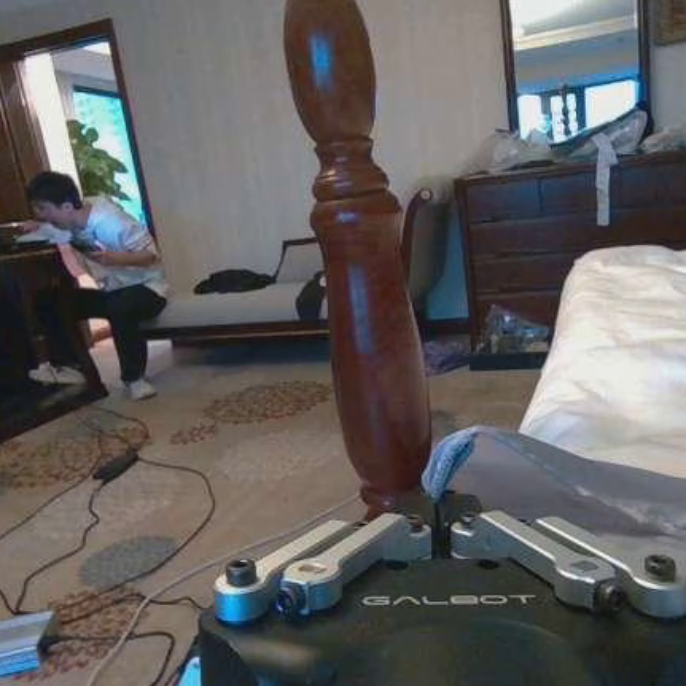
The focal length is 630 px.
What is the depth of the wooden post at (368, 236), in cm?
63.0
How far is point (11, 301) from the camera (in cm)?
310.5
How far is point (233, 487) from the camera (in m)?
2.002
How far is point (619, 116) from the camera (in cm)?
286.7
